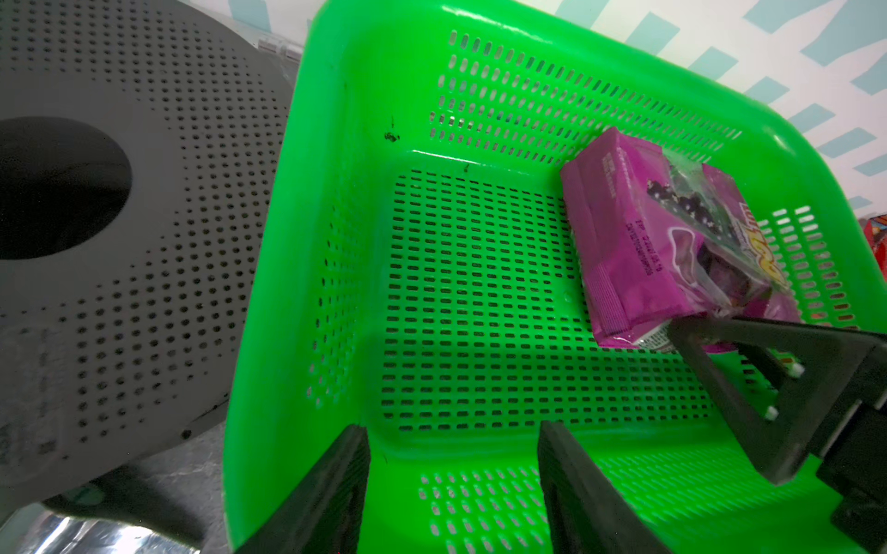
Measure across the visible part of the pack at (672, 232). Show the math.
Real span ~ 14.4 cm
Edge pixels: (578, 254), (752, 214)
Span in the image = sqrt((752 - 578)**2 + (254 - 214)**2) = 179 px
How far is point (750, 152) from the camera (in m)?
0.249
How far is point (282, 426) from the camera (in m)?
0.094
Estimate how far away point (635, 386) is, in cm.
23.7
